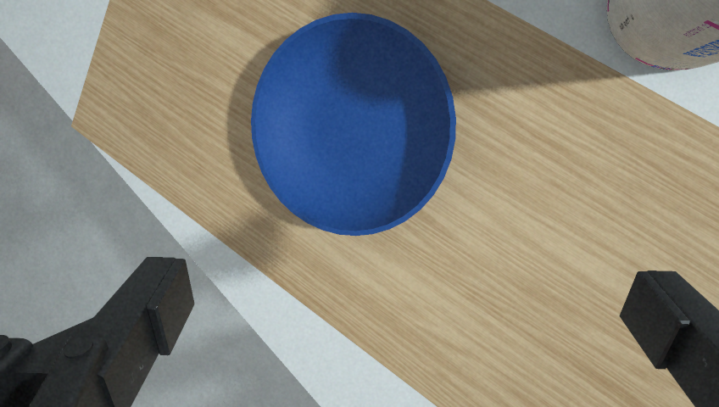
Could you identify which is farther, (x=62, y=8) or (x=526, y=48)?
(x=62, y=8)

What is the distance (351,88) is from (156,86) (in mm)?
152

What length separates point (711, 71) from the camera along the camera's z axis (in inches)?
8.34

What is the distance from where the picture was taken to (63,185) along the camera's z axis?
1541 millimetres

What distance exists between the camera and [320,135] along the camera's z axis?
281 mm

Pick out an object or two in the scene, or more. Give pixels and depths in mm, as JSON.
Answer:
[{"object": "bowl", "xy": [353, 124], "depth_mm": 272}]

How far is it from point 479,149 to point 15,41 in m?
0.376

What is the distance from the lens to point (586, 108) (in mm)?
232

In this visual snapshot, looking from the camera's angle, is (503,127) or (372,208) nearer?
(503,127)

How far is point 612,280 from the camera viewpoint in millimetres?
242

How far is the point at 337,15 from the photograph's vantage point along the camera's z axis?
24.1 cm

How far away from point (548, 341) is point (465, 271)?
6.1 centimetres

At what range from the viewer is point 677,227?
0.746 feet

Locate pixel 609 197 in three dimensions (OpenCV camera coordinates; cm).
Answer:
(13.1, -0.3, 23.6)

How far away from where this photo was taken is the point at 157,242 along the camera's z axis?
144.2cm

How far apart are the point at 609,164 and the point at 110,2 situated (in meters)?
0.345

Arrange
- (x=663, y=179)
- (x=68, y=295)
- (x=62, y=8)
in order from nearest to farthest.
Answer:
(x=663, y=179) < (x=62, y=8) < (x=68, y=295)

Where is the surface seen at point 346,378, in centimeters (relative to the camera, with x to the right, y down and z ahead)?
(-0.9, 12.2, 31.2)
